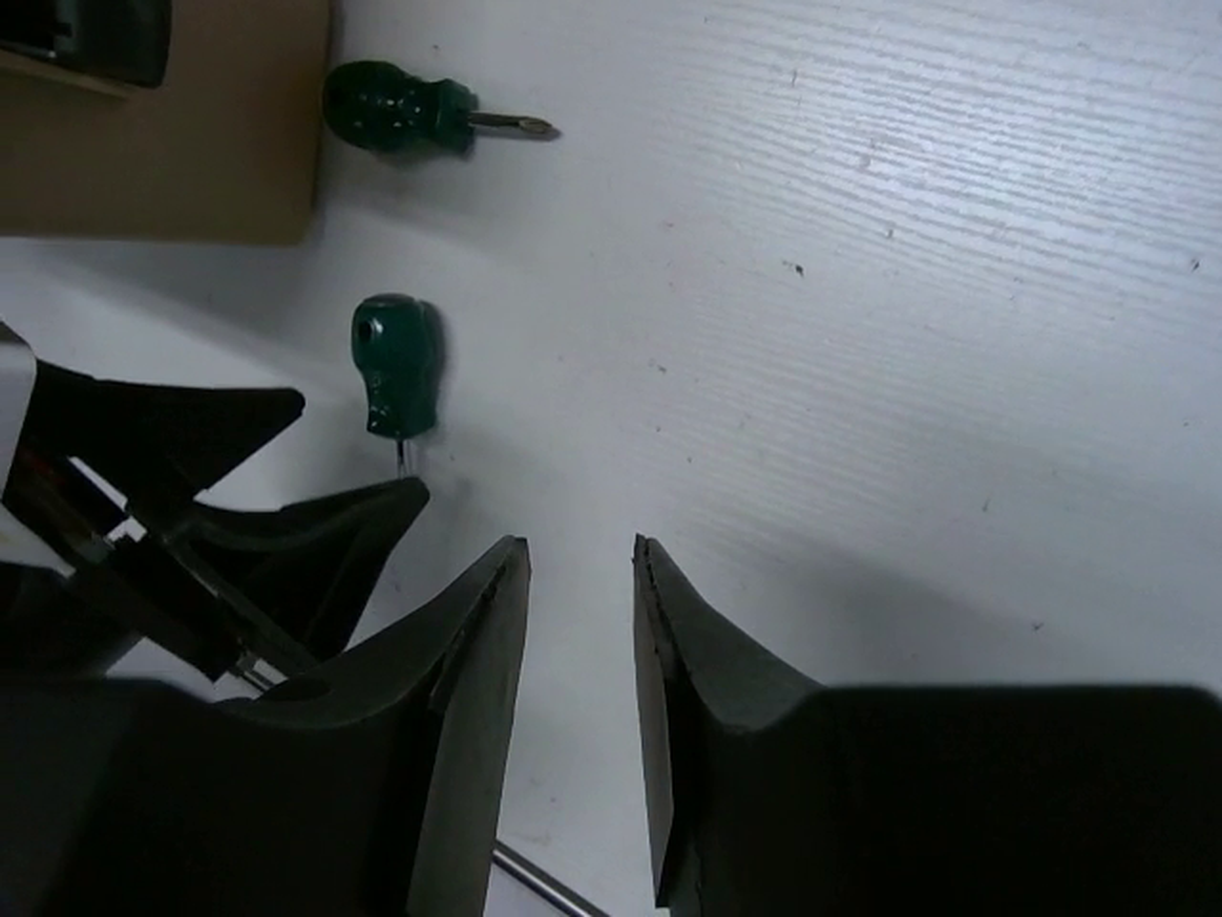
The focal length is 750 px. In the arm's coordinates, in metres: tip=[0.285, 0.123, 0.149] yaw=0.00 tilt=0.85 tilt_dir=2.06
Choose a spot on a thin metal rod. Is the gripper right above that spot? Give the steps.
Thin metal rod: pixel (545, 883)
Where the gripper would land: (773, 463)
Error right in the image ≈ -0.104 m
Error up in the image ≈ -0.214 m
Image right, in the arm's axes = (cos(yaw), sin(yaw)) = (cos(0.00), sin(0.00)) = (1.000, 0.000)
Image up, in the arm's axes = (-sin(yaw), cos(yaw)) = (0.000, 1.000)
Move = error right · image right + error up · image up = -0.104 · (1.000, 0.000) + (-0.214) · (0.000, 1.000) = (-0.104, -0.214) m
Target = tip + move = (0.285, 0.123) + (-0.104, -0.214) = (0.181, -0.091) m
Length of the move = √((-0.104)² + (-0.214)²) = 0.238 m
Lined up (within 0.02 m)? 0.238 ≥ 0.02, so no
